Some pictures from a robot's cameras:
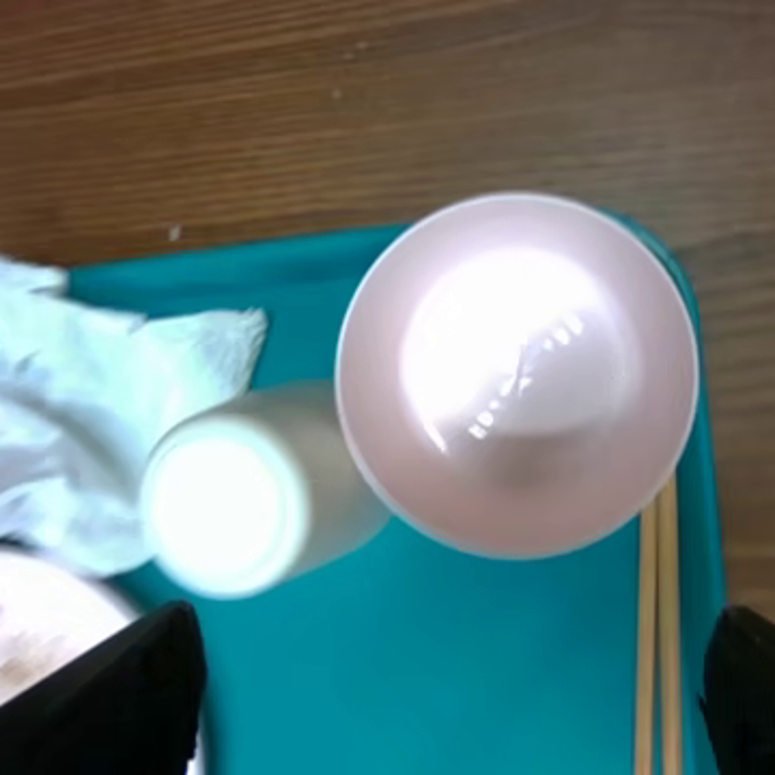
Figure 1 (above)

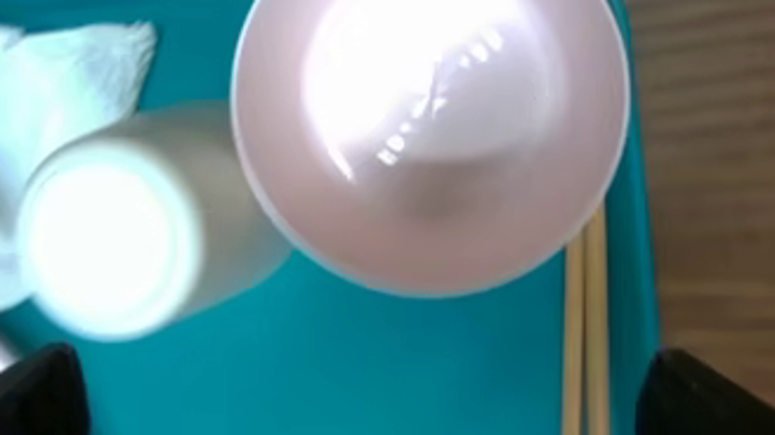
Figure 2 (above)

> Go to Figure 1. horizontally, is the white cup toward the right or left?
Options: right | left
left
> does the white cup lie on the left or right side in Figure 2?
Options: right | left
left
